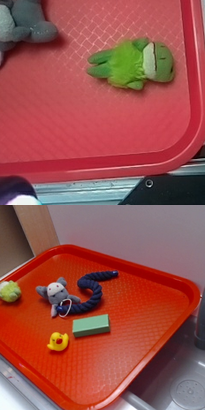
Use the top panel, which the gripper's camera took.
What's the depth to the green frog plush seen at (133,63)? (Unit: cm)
Estimated at 25.6 centimeters.
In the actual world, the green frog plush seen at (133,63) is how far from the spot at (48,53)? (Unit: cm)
Best guess: 9.2 centimeters.
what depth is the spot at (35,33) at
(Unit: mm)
Its depth is about 270 millimeters.
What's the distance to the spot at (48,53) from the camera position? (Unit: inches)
The camera is 11.7 inches from the spot at (48,53).
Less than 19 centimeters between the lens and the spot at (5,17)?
Nope.
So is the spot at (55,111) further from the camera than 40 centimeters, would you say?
Nope.
